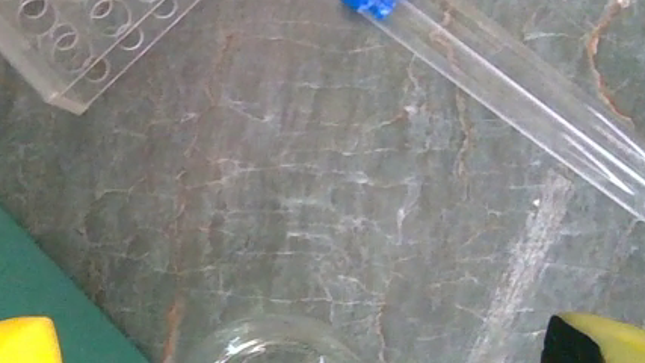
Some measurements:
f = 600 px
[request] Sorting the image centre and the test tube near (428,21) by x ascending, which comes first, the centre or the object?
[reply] The centre.
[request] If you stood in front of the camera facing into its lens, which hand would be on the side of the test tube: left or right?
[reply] Left.
